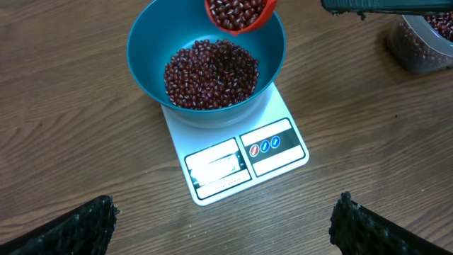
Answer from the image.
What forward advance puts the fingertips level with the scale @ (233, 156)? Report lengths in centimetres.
Around 16.7 centimetres to go.
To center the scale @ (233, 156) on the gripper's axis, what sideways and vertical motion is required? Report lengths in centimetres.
To center the scale @ (233, 156) on the tool axis, the gripper moves 0.8 centimetres to the right and 8.2 centimetres down.
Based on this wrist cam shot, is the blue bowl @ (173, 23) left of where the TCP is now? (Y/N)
Y
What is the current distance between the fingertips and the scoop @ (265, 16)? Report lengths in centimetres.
16.2 centimetres.
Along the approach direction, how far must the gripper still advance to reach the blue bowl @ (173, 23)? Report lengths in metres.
0.249 metres from the fingertips.
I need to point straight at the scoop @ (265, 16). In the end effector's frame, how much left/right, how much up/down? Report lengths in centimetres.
It's 3.2 centimetres to the right and 7.2 centimetres up in the gripper's frame.
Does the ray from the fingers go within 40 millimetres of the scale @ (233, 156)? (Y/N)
N
